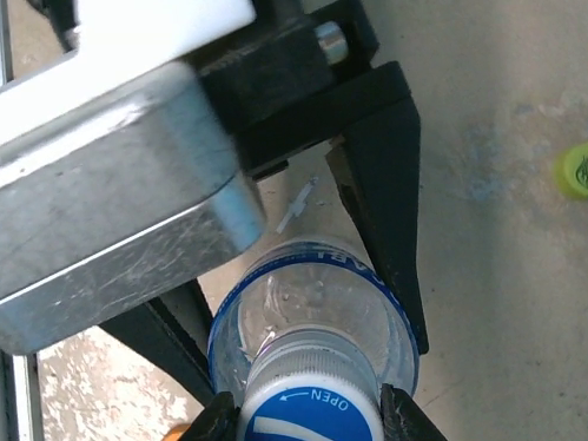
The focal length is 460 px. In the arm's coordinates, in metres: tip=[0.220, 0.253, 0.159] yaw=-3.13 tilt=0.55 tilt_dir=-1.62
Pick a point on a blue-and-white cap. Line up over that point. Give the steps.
Blue-and-white cap: pixel (310, 427)
Going straight down, the gripper lands at: (311, 414)
Gap right in the picture ≈ -0.001 m
Gap up in the picture ≈ 0.001 m
Picture right, in the arm's axes = (cos(yaw), sin(yaw)) = (cos(-3.13), sin(-3.13)) = (-1.000, -0.012)
Picture up, in the arm's axes = (-sin(yaw), cos(yaw)) = (0.012, -1.000)
Move = gap right * picture right + gap up * picture up = -0.001 * (-1.000, -0.012) + 0.001 * (0.012, -1.000) = (0.001, -0.001) m
New position = tip + move = (0.220, 0.253) + (0.001, -0.001) = (0.221, 0.252) m
Length of the move = sqrt(0.001^2 + (-0.001)^2) = 0.001 m
Lined up before the move (within 0.02 m)? 0.001 < 0.02, so yes
